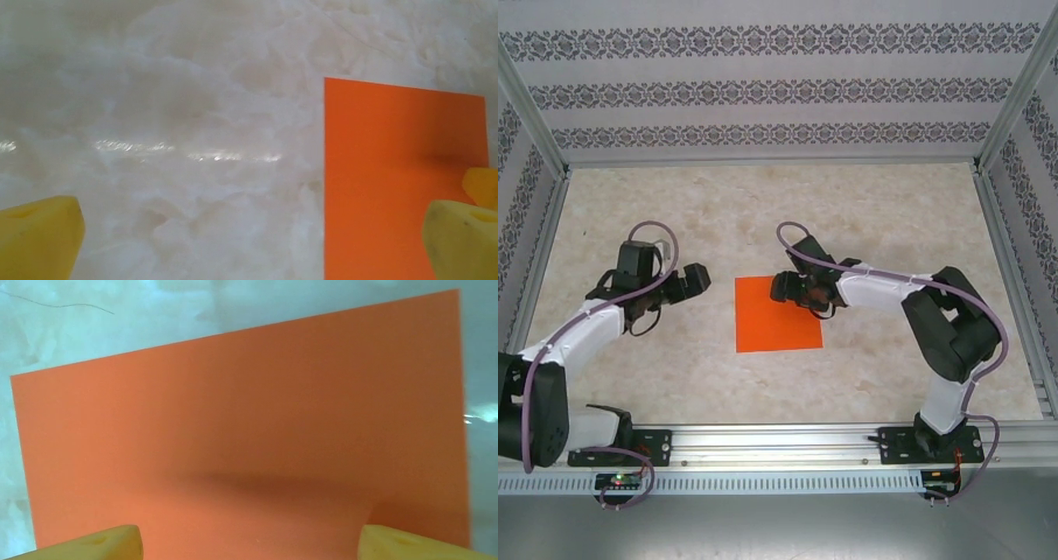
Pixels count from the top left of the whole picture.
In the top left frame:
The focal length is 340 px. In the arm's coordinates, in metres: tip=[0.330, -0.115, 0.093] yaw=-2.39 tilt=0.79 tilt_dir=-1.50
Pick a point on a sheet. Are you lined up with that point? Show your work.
Sheet: at (387, 175)
Where the gripper would land if it went straight down: (162, 181)
Gap right in the picture ≈ 0.154 m
Gap up in the picture ≈ -0.005 m
Picture right, in the arm's axes = (cos(yaw), sin(yaw)) = (cos(-2.39), sin(-2.39)) = (-0.731, -0.683)
Picture up, in the arm's axes = (-sin(yaw), cos(yaw)) = (0.683, -0.731)
Move = gap right × picture right + gap up × picture up = 0.154 × (-0.731, -0.683) + (-0.005) × (0.683, -0.731) = (-0.116, -0.102) m
Goal = tip + move = (0.330, -0.115) + (-0.116, -0.102) = (0.214, -0.217) m
Length of the move = √((-0.116)² + (-0.102)²) = 0.154 m
Lined up (within 0.02 m)? 0.154 ≥ 0.02, so no
